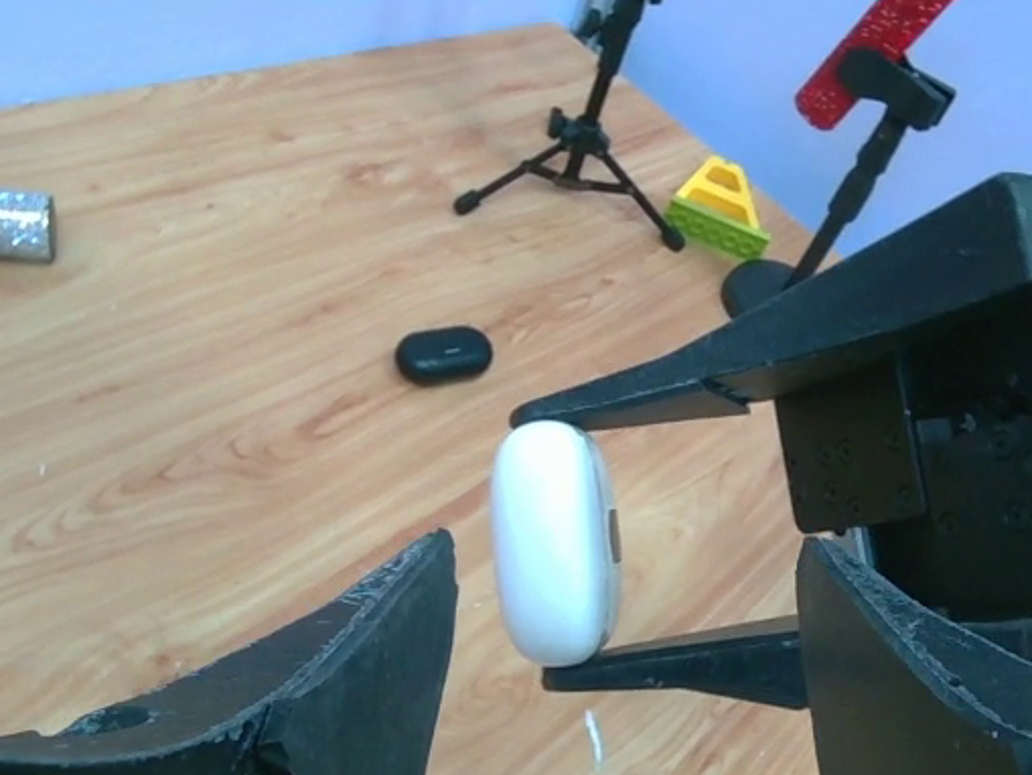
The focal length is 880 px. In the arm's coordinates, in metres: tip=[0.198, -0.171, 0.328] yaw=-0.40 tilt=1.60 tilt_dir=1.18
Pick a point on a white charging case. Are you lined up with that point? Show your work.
White charging case: pixel (556, 516)
Going straight down, the gripper lands at: (568, 655)
Error right in the image ≈ -0.008 m
Error up in the image ≈ 0.022 m
Image right, in the arm's axes = (cos(yaw), sin(yaw)) = (cos(-0.40), sin(-0.40)) = (0.921, -0.389)
Image up, in the arm's axes = (-sin(yaw), cos(yaw)) = (0.389, 0.921)
Move = error right × image right + error up × image up = -0.008 × (0.921, -0.389) + 0.022 × (0.389, 0.921) = (0.001, 0.023) m
Target = tip + move = (0.198, -0.171) + (0.001, 0.023) = (0.199, -0.148) m
Length of the move = √(0.001² + 0.023²) = 0.023 m
Lined up (within 0.02 m)? 0.023 ≥ 0.02, so no
